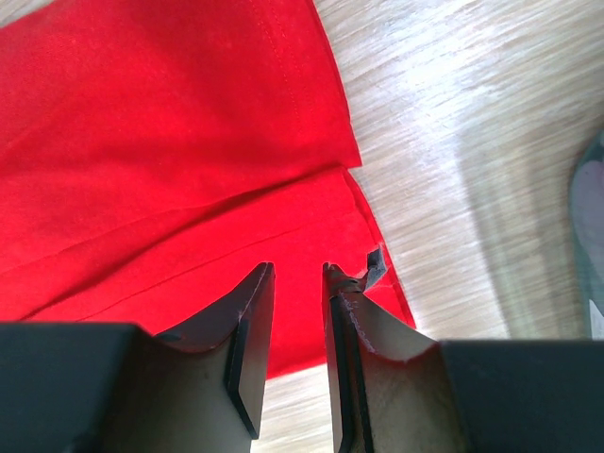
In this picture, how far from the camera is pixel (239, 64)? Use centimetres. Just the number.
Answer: 16.3
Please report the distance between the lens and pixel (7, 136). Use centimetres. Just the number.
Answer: 17.9
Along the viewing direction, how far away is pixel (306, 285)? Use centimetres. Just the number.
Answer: 22.9
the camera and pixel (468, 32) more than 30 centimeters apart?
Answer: No.
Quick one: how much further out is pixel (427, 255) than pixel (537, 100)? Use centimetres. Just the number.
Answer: 4.6
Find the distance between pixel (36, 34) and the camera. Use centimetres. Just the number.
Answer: 15.6
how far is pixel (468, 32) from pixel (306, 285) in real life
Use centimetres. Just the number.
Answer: 15.6
